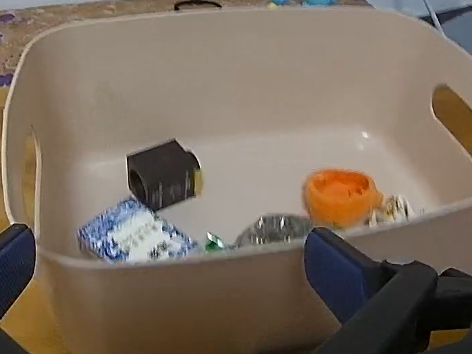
Suppose the arm on whichever side of the frame is closer handles the blue-and-white packet at x=134, y=239. Is that the left-side arm?
A. yes
B. no
=> A
If the centre marker had to be moved to sit on the dark box at x=164, y=175, should the marker go right or left?
A. right
B. left
=> B
Of two statements, 'the dark box at x=164, y=175 is left of the centre' and 'the dark box at x=164, y=175 is right of the centre', which is false, the first or the second?
A. the first
B. the second
=> B
